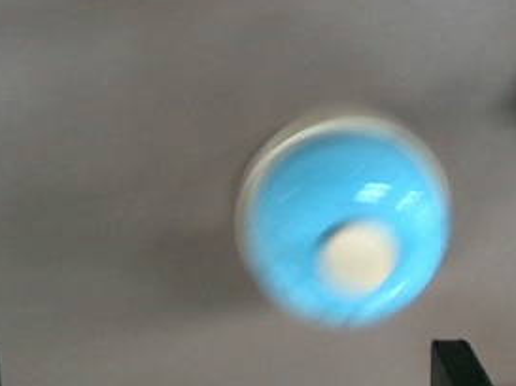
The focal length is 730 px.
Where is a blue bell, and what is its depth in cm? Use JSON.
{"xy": [344, 193], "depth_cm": 20.0}
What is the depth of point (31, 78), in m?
0.229
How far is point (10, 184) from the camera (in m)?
0.236
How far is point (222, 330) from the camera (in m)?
0.249
